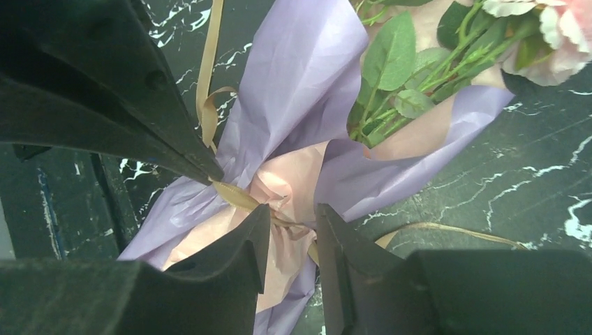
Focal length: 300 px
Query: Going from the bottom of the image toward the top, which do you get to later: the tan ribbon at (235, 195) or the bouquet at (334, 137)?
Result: The bouquet
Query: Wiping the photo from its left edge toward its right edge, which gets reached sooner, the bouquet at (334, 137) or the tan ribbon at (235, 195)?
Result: The tan ribbon
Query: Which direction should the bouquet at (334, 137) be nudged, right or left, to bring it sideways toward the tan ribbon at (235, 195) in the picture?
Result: Left
